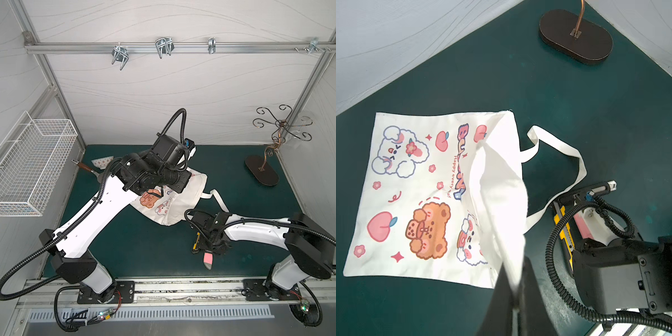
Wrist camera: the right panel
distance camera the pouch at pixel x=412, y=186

45.3 cm.

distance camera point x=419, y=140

48.3 cm.

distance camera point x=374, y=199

45.3 cm.

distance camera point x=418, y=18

46.3 cm.

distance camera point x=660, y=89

47.5 cm.

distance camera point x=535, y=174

44.3 cm.

